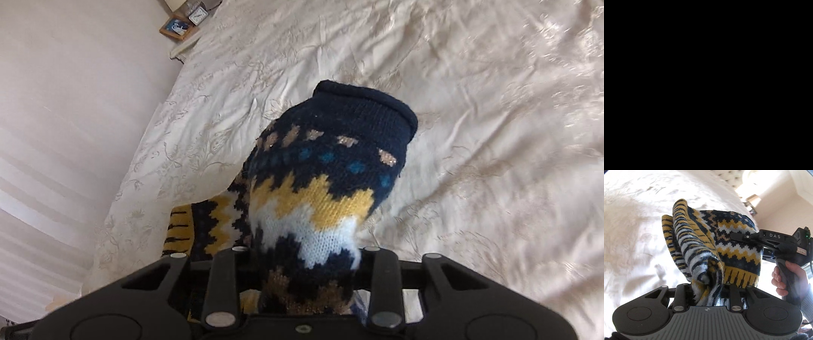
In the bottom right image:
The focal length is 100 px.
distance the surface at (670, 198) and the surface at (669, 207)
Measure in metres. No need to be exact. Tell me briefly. About 0.06 metres, straight-line.
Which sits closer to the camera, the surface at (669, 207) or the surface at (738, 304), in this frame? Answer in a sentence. That's the surface at (738, 304).
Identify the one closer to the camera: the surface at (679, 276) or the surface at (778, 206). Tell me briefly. the surface at (679, 276)
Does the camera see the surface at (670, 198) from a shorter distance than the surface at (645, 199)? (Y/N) N
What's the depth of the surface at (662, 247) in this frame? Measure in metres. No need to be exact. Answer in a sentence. It's roughly 0.18 metres from the lens.
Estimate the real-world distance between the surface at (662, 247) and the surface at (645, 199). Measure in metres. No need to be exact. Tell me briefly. About 0.17 metres apart.
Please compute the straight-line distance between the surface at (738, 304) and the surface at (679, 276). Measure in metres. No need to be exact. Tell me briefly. 0.14 metres or so.
